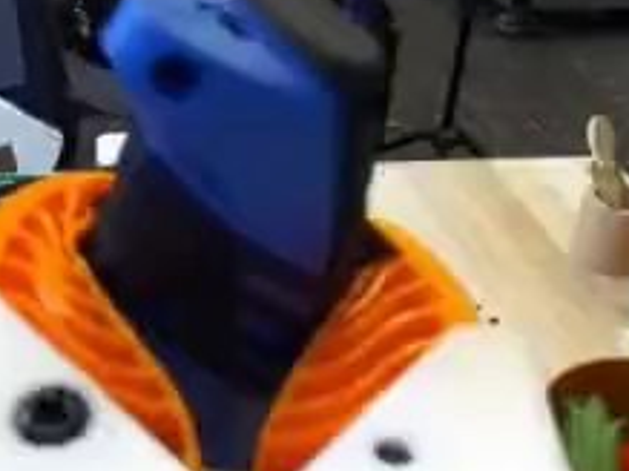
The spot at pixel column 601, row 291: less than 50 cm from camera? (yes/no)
no

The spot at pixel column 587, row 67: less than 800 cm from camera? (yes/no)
yes

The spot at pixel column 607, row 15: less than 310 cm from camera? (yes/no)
no

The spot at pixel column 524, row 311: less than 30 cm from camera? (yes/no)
no

